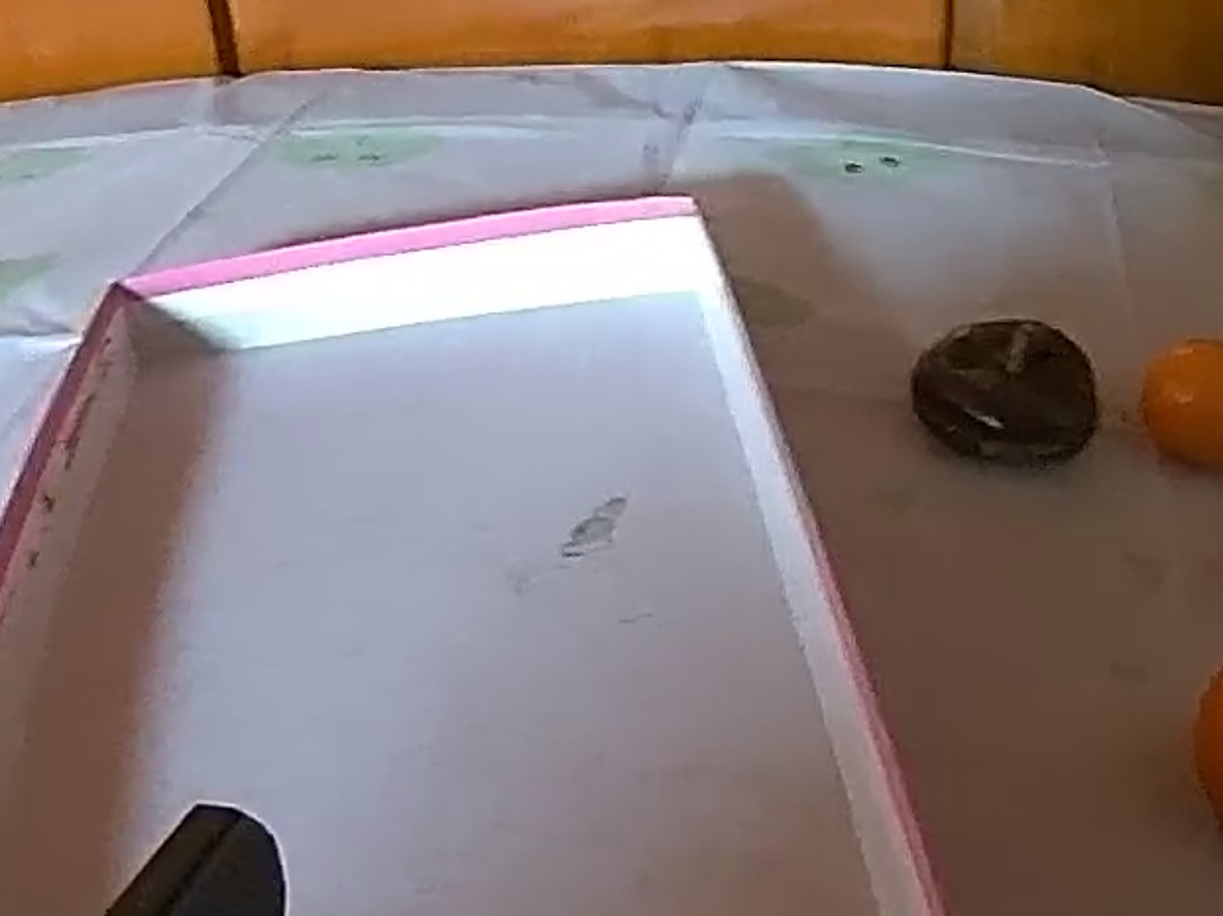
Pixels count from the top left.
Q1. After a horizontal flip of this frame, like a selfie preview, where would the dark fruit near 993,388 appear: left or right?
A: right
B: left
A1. B

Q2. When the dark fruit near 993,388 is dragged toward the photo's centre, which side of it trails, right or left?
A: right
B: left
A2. A

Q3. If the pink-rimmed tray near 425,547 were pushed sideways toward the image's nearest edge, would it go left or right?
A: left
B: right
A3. A

